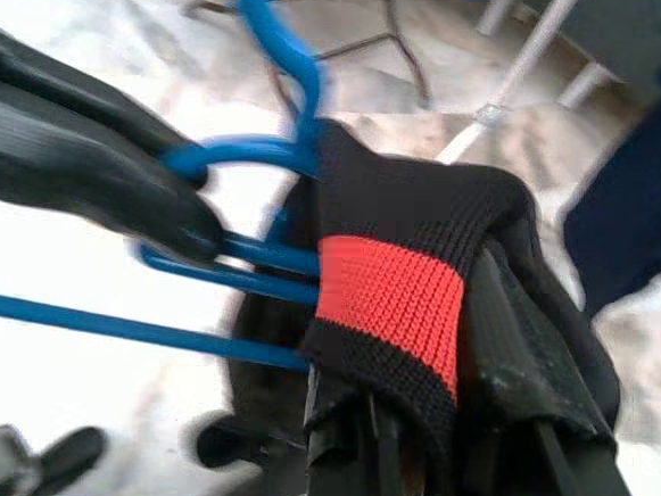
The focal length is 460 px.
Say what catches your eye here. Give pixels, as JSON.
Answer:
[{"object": "red band", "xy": [393, 290]}]

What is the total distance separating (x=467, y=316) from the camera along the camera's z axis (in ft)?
0.201

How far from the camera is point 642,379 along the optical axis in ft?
3.326

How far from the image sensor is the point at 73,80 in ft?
0.392

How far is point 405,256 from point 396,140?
1.168 metres

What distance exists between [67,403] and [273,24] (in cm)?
88.3

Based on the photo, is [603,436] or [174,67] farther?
[174,67]

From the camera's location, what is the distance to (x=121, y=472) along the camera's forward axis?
0.759 meters

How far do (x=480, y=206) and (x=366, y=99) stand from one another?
123.0 cm

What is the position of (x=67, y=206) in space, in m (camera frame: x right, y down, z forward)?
(-0.063, -0.010, 0.111)

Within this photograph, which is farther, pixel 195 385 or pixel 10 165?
pixel 195 385

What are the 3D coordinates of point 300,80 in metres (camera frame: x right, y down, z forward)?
(-0.006, -0.035, 0.094)

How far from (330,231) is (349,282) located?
0.011 meters

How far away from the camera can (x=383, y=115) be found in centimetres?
121.8

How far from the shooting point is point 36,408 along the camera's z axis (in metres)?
0.779

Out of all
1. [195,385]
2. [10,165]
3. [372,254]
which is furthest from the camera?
[195,385]

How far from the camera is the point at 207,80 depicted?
1.163 m

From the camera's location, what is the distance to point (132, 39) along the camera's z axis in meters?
1.184
